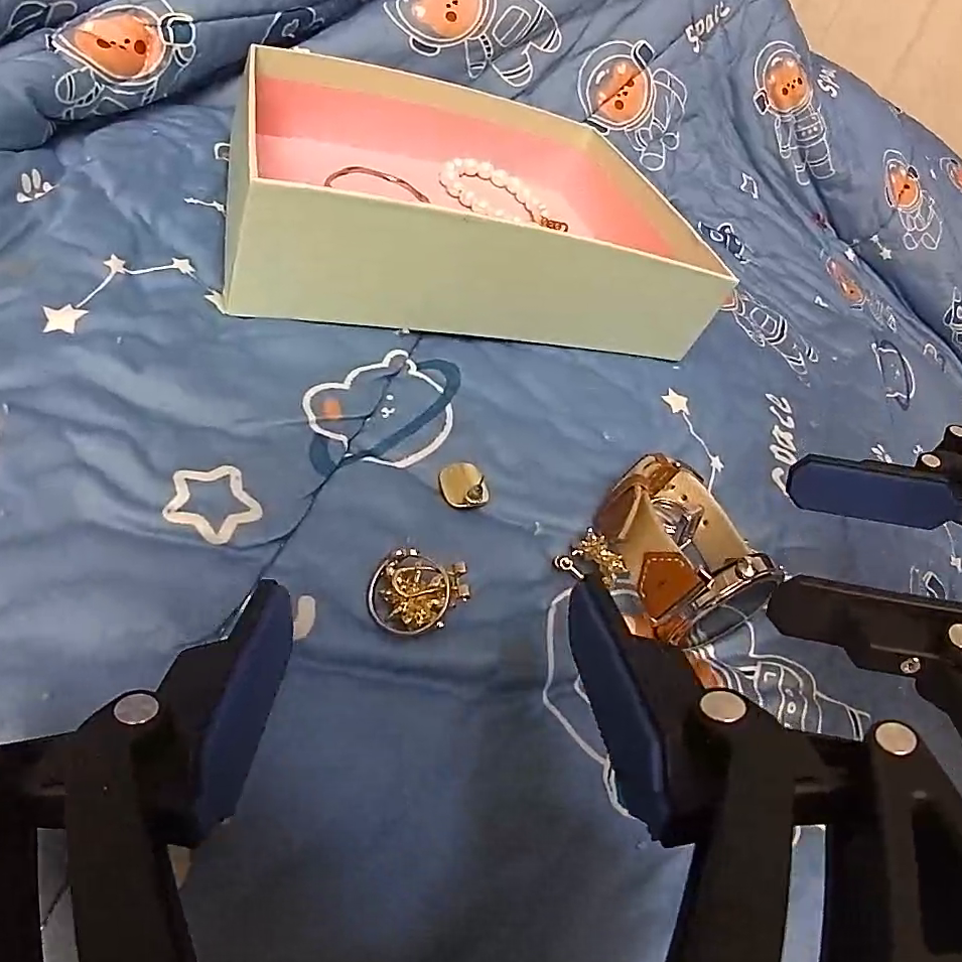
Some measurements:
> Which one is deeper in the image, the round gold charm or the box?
The box.
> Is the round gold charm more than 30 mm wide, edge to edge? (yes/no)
No.
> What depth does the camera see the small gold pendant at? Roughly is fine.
Approximately 173 mm.
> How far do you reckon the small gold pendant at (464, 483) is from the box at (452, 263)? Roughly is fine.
Approximately 72 mm.
